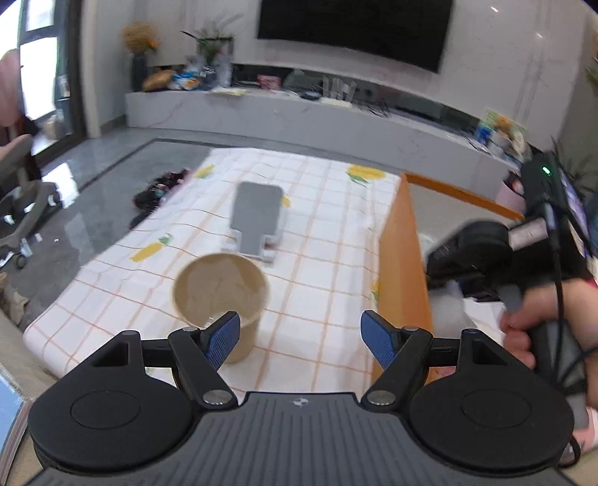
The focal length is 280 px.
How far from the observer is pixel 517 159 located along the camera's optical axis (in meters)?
1.436

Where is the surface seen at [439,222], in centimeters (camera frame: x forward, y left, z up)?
(34.7, -19.0, 3.7)

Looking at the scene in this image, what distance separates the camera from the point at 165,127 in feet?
5.673

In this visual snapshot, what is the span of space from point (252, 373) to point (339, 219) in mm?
267

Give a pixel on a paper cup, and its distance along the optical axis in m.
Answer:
(221,292), 0.233 m

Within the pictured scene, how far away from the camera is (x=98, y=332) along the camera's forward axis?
228mm

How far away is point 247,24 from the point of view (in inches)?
54.35

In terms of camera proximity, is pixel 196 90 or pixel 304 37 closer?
pixel 304 37

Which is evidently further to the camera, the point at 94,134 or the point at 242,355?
the point at 94,134

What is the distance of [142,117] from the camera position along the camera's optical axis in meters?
1.693

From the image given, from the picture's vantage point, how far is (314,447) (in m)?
0.047

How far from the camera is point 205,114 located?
1.627m

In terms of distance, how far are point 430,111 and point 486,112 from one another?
1.388 ft

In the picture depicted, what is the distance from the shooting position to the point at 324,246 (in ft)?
1.222

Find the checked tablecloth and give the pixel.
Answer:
(329, 232)

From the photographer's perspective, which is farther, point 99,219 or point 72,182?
point 72,182

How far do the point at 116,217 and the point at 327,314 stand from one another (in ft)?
3.476

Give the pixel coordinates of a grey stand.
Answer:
(258,219)

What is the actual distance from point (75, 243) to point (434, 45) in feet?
6.853

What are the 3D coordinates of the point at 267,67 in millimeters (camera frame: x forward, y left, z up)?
(1590, 226, 1238)
